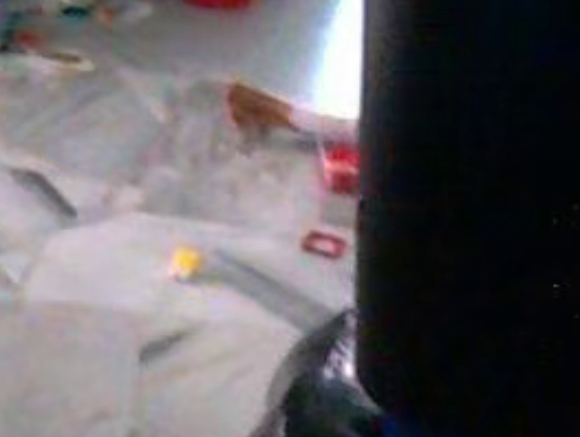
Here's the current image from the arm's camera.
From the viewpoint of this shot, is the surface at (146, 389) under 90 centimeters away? Nope.
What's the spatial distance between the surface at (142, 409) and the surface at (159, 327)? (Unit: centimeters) 18.5 centimeters.
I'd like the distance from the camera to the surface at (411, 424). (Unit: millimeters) 67 millimeters.
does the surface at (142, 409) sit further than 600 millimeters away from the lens Yep.
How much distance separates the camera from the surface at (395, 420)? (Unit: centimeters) 6.8 centimeters.
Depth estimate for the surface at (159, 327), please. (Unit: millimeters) 1401 millimeters.
